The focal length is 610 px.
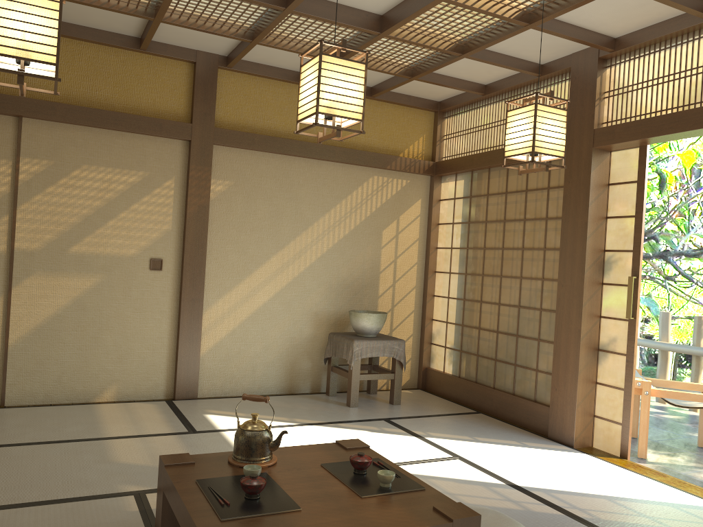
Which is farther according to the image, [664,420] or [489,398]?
[664,420]

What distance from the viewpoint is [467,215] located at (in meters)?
5.94

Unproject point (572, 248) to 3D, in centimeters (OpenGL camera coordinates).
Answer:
(167, 11, -462)

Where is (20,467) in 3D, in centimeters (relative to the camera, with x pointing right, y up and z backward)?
(-185, -114, -340)

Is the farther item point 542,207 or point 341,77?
point 542,207

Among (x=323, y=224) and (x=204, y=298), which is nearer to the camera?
(x=204, y=298)

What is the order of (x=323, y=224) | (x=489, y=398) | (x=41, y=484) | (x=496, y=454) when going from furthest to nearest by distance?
(x=323, y=224) > (x=489, y=398) > (x=496, y=454) > (x=41, y=484)

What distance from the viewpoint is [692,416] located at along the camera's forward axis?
6295 millimetres

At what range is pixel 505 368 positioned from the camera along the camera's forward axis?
533 centimetres

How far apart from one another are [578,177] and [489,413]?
2.20 m

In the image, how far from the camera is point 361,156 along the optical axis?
593cm

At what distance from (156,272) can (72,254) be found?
67cm

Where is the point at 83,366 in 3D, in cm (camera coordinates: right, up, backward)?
(-217, -83, -493)

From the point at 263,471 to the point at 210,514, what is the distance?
1.58ft

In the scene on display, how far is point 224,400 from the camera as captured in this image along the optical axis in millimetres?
5278

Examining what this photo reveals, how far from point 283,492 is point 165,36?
3915 millimetres

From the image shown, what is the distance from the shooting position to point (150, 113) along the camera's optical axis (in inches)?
201

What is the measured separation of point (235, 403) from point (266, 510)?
3.08 metres

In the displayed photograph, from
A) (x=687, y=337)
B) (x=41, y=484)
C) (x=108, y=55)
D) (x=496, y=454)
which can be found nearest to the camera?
(x=41, y=484)

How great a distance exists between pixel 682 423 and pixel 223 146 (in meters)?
5.14

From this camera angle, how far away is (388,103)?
6132mm

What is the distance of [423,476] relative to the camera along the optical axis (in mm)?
3670

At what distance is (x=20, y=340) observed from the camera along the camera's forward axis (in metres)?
4.72
